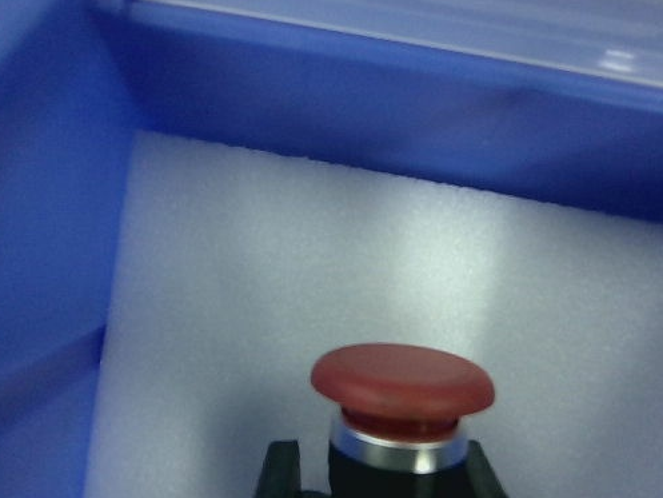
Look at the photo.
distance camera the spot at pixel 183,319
6.5 inches
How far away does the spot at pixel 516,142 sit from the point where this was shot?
5.6 inches
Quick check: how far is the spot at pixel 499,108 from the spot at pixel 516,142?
0.5 inches
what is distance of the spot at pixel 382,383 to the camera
5.2 inches
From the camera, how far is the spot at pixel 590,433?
6.5 inches
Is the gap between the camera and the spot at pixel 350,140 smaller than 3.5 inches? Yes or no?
No
